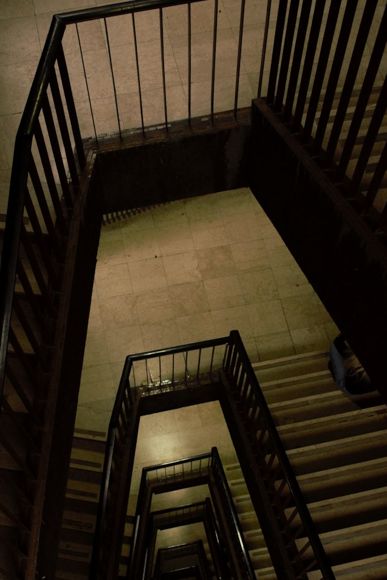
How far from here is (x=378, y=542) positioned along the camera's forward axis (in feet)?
13.6

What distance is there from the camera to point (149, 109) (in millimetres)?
4276

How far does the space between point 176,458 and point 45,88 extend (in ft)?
19.1

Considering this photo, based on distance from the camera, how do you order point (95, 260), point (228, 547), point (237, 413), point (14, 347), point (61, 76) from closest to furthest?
point (14, 347) < point (61, 76) < point (95, 260) < point (237, 413) < point (228, 547)

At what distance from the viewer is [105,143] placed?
12.9 feet

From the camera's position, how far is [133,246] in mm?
8040

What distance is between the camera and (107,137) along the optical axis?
395 centimetres

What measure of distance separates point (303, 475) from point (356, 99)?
10.6ft

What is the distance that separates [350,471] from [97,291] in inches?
174

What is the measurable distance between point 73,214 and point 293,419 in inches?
137

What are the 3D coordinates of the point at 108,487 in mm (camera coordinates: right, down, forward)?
(-802, 1865, 4773)

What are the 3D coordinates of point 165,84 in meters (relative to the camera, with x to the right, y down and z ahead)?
(-0.23, -1.60, 4.39)

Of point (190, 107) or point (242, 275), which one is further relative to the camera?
point (242, 275)

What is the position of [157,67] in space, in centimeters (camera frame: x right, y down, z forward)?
(-31, -182, 463)

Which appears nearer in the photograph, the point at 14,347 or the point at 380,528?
the point at 14,347

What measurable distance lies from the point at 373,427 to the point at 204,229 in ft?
13.3

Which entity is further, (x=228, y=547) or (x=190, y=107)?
(x=228, y=547)

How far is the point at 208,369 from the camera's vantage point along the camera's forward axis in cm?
697

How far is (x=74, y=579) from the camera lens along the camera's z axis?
4.97 meters

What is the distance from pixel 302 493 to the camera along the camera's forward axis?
4.63 meters

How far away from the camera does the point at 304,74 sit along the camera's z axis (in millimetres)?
3389

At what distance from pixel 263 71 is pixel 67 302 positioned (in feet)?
8.56

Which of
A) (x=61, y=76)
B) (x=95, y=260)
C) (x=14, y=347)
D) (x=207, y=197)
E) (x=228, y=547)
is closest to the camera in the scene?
(x=14, y=347)
